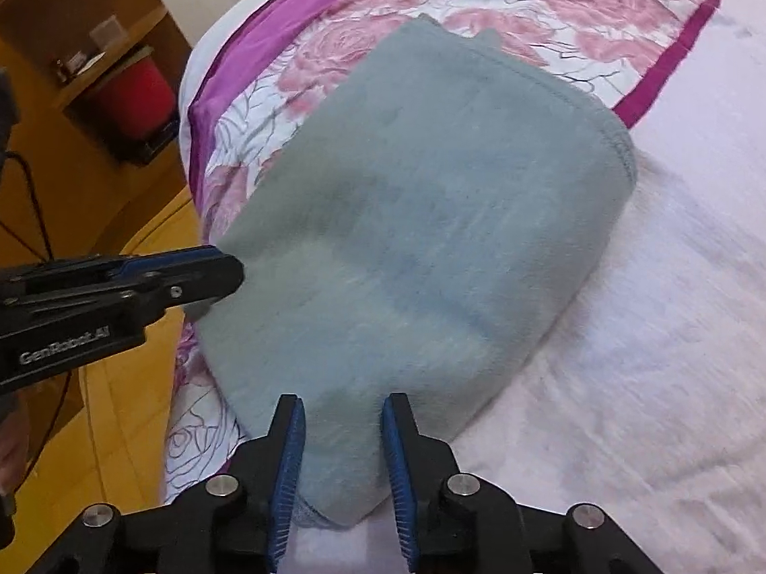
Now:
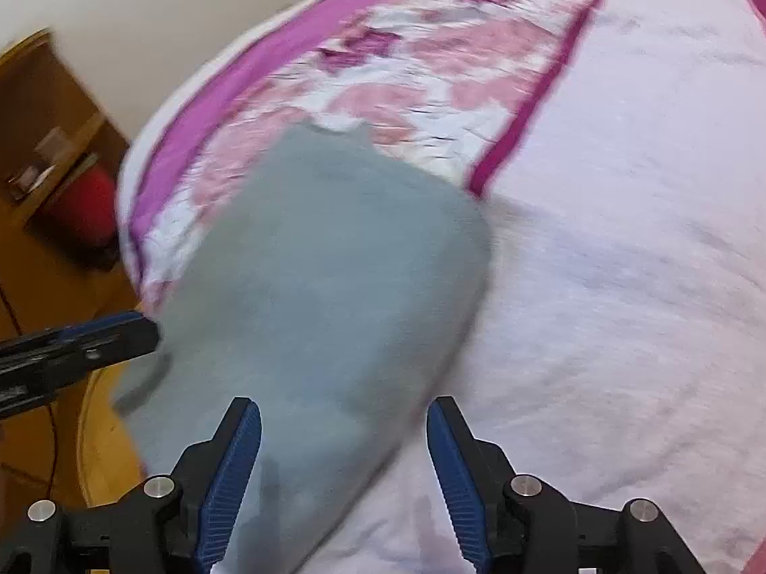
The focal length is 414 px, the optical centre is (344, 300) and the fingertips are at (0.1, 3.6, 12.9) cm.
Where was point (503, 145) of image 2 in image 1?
[634, 101]
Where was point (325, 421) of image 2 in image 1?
[445, 338]
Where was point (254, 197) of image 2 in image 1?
[365, 85]
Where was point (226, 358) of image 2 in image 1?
[322, 258]
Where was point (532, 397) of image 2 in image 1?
[648, 355]
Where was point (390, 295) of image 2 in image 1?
[530, 206]
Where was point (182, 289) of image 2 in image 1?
[260, 177]
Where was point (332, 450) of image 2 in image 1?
[450, 372]
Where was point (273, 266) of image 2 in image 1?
[388, 159]
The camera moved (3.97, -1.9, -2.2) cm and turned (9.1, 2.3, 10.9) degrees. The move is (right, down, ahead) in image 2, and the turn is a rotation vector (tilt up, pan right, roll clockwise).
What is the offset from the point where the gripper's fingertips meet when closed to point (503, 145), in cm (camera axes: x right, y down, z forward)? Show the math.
Same point in image 1: (634, 101)
Lens distortion: too large to triangulate
Depth ≈ 21.4 cm
Right of the camera ≈ 9.2 cm
Down from the camera ≈ -8.9 cm
From the fingertips = (right, down, depth) - fingertips = (9.2, -8.9, 21.4) - (0.1, 3.6, 12.9) = (9.1, -12.5, 8.5) cm
Would closing now pinch that exact spot? no
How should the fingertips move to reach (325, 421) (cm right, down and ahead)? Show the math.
Same point in image 1: (445, 338)
Lens distortion: small
Corrected for the turn = (445, 338) rotated by (-9.1, -2.3, -10.9) degrees = (442, 386)
Shift in x = 442 - 325 = 117 px
Pixels from centre = 442 - 344 = 98 px
Depth = (focal length × move right - pixels from centre × move ahead) / shift = (414 × 3.97 - 98 × (-2.2)) / 117 = (1643.58 - (-215.6)) / 117 = 1859.18 / 117 = 15.9 cm
Right of the camera ≈ -0.8 cm
Down from the camera ≈ 4.8 cm
From the fingertips = (right, down, depth) - fingertips = (-0.8, 4.8, 15.9) - (0.1, 3.6, 12.9) = (-0.9, 1.2, 3.0) cm
Would closing now pinch that exact spot? no
